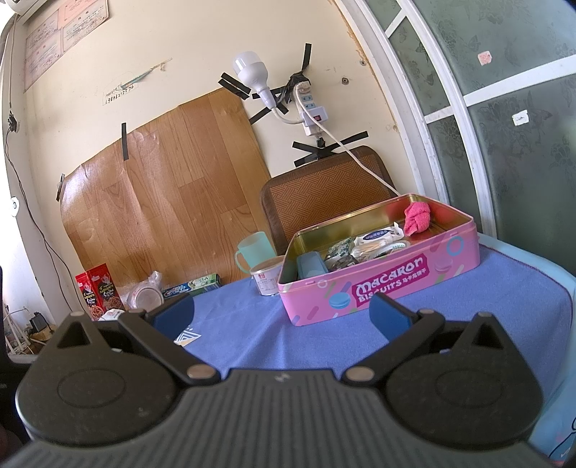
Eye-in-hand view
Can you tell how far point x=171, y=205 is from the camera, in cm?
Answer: 75.2 centimeters
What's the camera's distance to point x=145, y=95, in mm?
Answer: 698 millimeters
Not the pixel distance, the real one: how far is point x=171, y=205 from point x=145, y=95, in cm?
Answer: 37.3 centimeters
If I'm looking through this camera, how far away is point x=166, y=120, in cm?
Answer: 70.4 centimeters
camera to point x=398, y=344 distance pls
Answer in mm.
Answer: 67 millimeters
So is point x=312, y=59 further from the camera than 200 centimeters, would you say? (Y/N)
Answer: N
